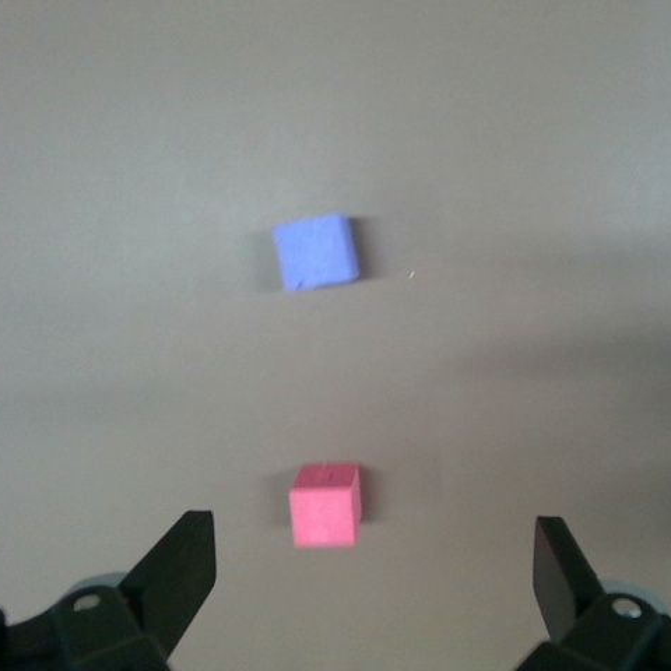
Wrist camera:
the red-pink cube at (326, 496) - width: 7 cm
width across the purple-blue cube at (316, 248): 7 cm
